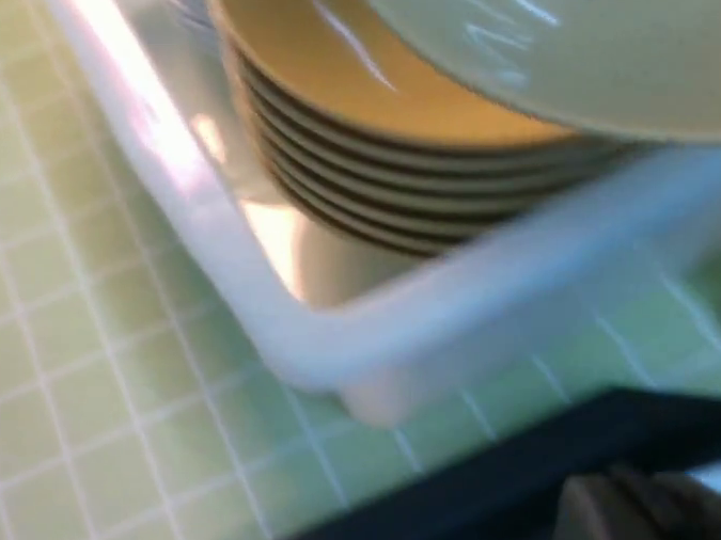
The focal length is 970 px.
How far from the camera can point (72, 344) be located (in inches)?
20.17

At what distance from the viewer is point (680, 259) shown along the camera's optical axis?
0.467 metres

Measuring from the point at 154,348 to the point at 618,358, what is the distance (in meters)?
0.234

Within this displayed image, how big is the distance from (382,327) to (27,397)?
248 millimetres

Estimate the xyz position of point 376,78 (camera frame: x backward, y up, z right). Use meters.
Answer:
(-0.430, 0.084, 0.007)

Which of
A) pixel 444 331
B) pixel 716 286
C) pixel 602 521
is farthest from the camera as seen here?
pixel 716 286

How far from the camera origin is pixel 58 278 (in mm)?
536

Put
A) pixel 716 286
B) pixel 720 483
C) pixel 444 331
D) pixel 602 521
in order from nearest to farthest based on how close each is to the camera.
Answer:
pixel 602 521 → pixel 444 331 → pixel 720 483 → pixel 716 286

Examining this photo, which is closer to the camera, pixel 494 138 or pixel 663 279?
pixel 494 138

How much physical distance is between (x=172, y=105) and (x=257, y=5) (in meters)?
0.055

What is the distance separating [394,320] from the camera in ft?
1.113

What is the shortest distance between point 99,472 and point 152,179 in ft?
0.547

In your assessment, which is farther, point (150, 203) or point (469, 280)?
point (150, 203)

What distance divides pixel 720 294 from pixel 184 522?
28.3 cm

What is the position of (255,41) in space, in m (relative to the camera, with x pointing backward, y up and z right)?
(-0.392, 0.093, -0.042)

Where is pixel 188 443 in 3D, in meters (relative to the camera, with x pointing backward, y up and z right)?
(-0.476, -0.087, -0.086)

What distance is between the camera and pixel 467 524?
1.365 feet

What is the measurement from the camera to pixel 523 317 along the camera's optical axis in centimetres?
42.1

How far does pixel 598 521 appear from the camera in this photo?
0.329 ft

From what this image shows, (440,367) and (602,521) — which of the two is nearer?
(602,521)

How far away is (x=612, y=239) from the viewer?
36.1 centimetres

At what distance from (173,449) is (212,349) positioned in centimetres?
5.7

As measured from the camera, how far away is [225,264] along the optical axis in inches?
14.14
